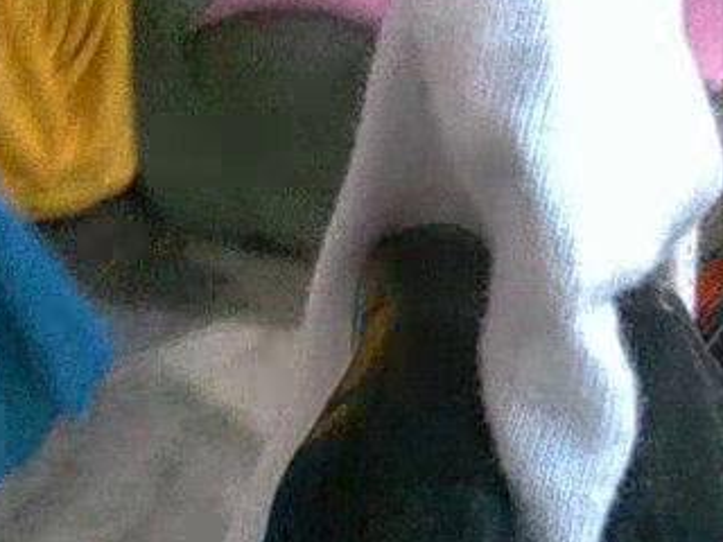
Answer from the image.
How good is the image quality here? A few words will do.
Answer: Grainy and soft, with overexposed white areas.
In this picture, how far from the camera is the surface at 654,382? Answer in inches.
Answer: 2.4in
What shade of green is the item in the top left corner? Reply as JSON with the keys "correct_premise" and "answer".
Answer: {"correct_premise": false, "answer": "The item in the top left corner is not green; it is golden yellow."}
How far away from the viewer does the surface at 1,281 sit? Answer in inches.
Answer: 31.4in
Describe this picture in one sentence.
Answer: A white ribbed fabric item, possibly a sock, hangs close to the camera in front of dark shapes, with yellow and blue items at the left and a pale surface below.
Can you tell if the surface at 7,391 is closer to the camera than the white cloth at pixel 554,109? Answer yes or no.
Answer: no
